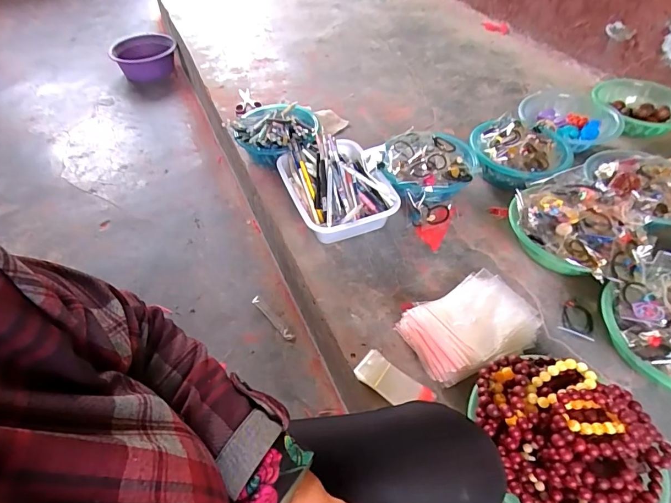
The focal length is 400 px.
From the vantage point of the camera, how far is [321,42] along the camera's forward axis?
5.312 feet

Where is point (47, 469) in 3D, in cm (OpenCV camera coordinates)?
(-12.5, 9.5, 16.5)

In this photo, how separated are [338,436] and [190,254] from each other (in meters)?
0.838

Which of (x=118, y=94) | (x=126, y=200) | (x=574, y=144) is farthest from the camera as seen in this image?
(x=118, y=94)

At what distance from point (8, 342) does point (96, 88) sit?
2.285m

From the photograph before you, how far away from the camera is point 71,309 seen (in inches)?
8.78

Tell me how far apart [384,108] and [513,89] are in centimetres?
42.4

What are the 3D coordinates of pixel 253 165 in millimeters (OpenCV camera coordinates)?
(-225, -232, 1078)

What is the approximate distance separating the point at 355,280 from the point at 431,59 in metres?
0.988

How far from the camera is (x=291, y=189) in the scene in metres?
0.916

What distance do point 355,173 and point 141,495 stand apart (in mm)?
763

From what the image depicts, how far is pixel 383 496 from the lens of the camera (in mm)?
417

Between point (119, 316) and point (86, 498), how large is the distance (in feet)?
0.473

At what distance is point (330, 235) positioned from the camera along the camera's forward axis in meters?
0.856

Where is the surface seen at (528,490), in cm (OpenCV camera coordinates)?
(23.8, 29.8, 52.8)

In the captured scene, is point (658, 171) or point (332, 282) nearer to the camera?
point (332, 282)

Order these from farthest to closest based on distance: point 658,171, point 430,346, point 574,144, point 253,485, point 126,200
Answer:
1. point 126,200
2. point 574,144
3. point 658,171
4. point 430,346
5. point 253,485

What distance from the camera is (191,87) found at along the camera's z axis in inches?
68.33

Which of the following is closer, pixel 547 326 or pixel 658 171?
pixel 547 326

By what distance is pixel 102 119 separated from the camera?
5.538 feet

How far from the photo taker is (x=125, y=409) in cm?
22.4

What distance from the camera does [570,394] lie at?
1.755 ft
